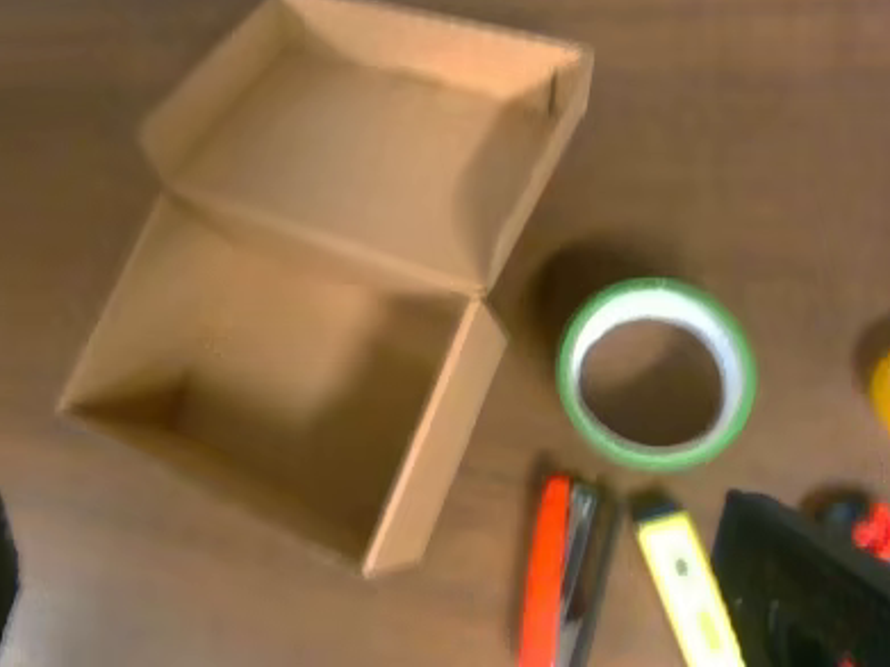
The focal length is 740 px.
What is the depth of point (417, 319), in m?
0.45
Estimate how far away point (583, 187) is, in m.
0.44
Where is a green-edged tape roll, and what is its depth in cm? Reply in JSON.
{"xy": [638, 301], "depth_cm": 37.5}
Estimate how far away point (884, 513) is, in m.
0.34
